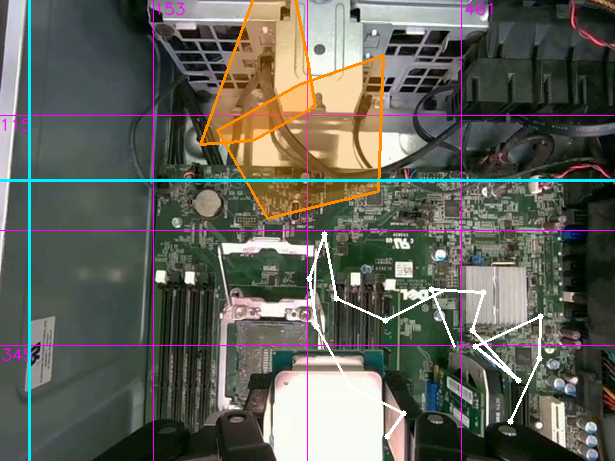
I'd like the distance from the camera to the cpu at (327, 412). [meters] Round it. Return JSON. {"answer_m": 0.14}
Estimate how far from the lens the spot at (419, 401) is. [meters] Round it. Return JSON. {"answer_m": 0.27}
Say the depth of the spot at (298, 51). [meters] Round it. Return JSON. {"answer_m": 0.21}
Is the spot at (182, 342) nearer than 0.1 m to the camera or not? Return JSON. {"answer": false}
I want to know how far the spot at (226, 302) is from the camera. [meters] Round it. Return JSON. {"answer_m": 0.28}
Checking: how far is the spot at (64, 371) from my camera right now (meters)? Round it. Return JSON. {"answer_m": 0.19}
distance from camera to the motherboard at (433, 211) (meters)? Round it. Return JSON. {"answer_m": 0.28}
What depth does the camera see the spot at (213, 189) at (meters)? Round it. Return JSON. {"answer_m": 0.28}
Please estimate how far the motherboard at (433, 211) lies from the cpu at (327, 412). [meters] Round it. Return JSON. {"answer_m": 0.18}
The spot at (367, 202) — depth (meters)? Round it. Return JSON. {"answer_m": 0.28}
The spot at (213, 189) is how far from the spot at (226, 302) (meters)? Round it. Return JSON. {"answer_m": 0.08}
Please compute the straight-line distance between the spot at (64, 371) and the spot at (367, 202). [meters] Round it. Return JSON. {"answer_m": 0.21}
